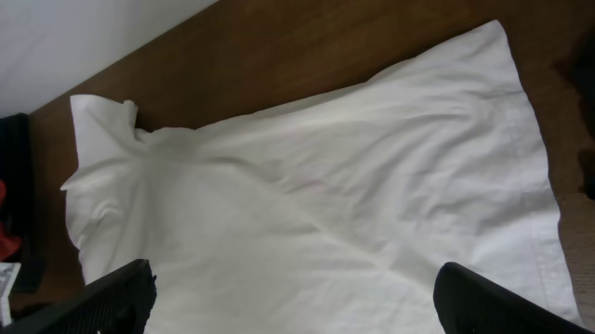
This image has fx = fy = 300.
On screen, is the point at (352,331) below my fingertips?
Yes

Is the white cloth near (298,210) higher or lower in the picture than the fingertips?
Higher

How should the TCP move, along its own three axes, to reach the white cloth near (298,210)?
Right: 0.3 centimetres; down: 11.2 centimetres; forward: 21.2 centimetres

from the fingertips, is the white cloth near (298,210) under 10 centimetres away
No

